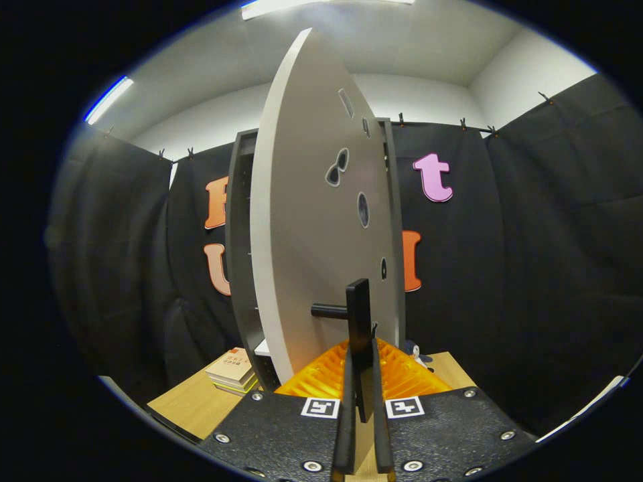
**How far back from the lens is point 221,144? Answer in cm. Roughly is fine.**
116

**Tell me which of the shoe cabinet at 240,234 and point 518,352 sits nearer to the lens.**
shoe cabinet at 240,234

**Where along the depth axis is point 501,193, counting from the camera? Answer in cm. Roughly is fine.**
78

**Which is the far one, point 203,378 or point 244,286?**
point 203,378

